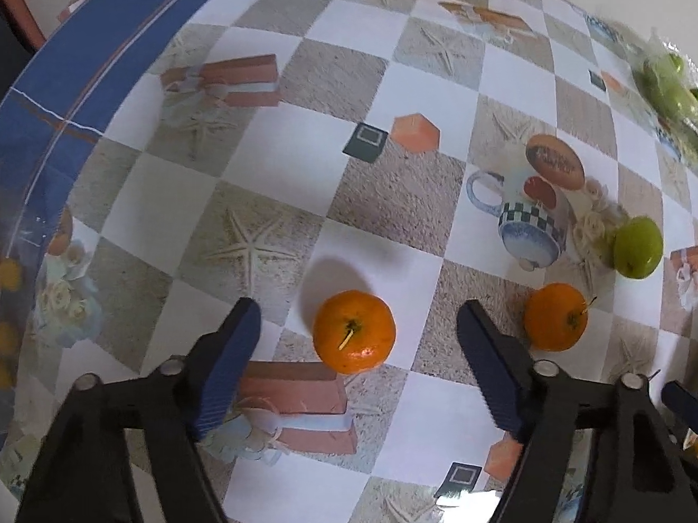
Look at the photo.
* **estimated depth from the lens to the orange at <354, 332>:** 13 cm
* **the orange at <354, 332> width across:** 4 cm
